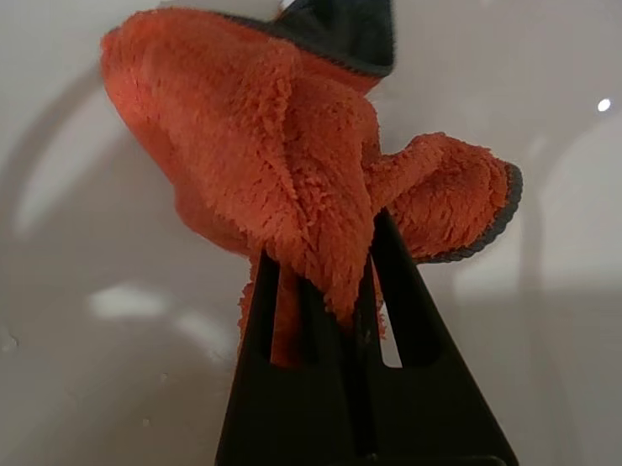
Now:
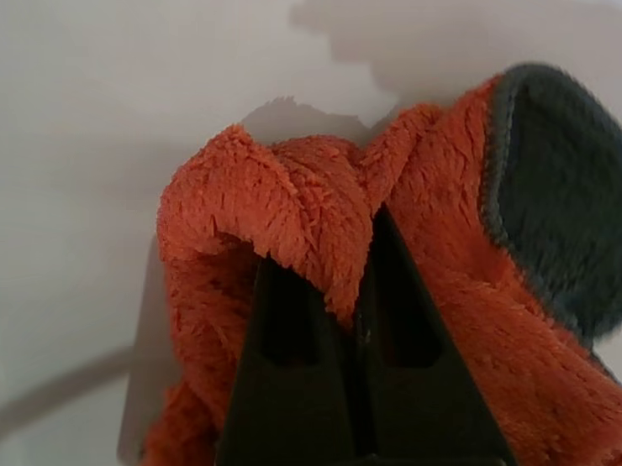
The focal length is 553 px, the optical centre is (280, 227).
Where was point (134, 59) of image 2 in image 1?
out of view
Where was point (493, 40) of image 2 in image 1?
out of view
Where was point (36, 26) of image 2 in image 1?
out of view
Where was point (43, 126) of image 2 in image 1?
out of view
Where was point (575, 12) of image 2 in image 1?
out of view
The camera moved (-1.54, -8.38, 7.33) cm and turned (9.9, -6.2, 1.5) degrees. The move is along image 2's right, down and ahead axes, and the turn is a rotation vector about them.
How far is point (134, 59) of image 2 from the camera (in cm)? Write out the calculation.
Same point in image 1: out of view, so can't triangulate
Depth by eye ≈ 14.2 cm
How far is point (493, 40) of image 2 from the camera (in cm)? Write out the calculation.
Same point in image 1: out of view, so can't triangulate
Depth by eye ≈ 16.4 cm
